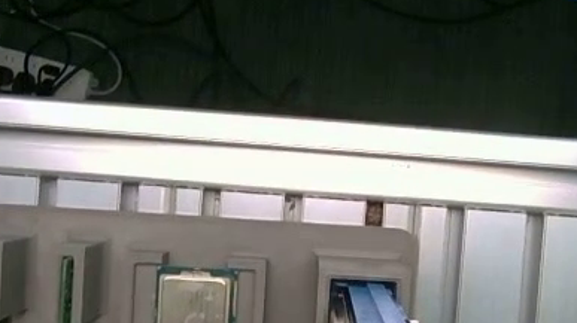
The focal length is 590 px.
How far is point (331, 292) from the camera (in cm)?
24.6
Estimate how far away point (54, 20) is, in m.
1.101
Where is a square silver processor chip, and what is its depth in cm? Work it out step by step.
Location: (194, 298)
Edge pixels: (157, 306), (233, 310)
Span in pixels = √((233 - 157)² + (310 - 306)²) = 76 px
Actual span ≈ 3.5 cm
Depth = focal length · actual span / span in pixels = 590 · 3.5 / 76 = 27.2 cm
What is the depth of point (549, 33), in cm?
111.9
